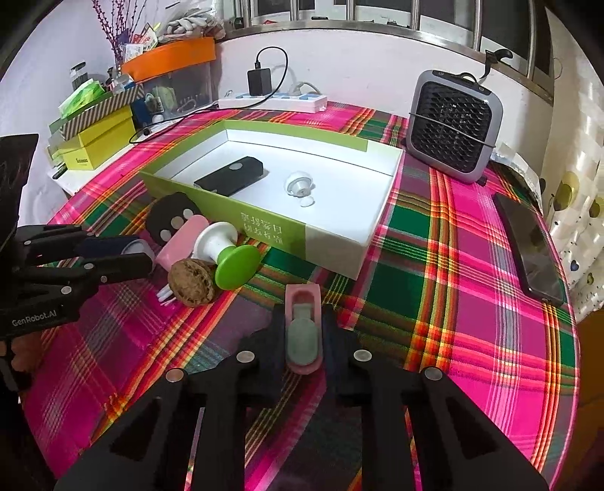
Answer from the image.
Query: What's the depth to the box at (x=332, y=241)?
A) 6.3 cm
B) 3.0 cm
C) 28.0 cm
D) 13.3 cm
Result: D) 13.3 cm
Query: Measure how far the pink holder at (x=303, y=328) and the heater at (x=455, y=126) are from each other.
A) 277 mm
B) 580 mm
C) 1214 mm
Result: A) 277 mm
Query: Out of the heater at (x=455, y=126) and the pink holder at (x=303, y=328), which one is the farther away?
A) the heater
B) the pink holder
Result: A) the heater
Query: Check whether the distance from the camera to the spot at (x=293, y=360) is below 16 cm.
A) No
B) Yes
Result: B) Yes
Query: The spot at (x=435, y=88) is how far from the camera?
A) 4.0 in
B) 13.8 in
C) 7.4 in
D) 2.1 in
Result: C) 7.4 in
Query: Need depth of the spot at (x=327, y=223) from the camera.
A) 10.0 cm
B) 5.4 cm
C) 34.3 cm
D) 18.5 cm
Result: D) 18.5 cm
